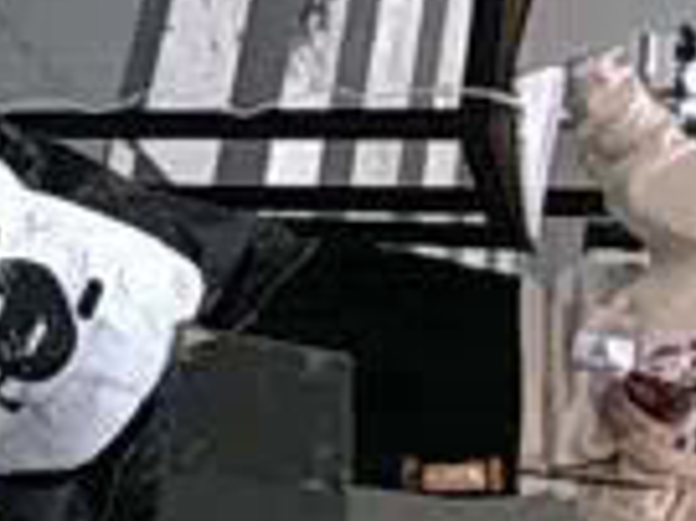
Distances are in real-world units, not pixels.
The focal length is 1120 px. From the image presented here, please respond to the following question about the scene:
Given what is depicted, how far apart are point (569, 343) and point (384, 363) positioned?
28.1cm

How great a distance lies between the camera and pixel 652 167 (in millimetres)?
1709

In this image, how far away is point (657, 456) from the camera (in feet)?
5.56

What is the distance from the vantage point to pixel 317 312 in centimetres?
175.4

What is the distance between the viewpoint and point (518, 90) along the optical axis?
1333mm

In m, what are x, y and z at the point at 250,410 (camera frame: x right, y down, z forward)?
(-0.013, 0.019, 0.141)

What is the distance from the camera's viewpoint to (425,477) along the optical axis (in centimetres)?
178.2

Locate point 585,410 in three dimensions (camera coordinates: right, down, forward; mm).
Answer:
(347, 224, 1738)

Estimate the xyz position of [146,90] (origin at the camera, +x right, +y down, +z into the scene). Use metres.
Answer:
(-0.456, -0.384, 2.474)

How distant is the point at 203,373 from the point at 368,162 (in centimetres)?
392.0

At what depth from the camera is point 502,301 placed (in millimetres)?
1750

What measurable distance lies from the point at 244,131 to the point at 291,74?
1967mm

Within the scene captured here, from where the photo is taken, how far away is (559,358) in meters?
1.75

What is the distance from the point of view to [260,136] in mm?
1401

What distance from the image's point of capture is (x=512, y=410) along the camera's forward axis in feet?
5.62
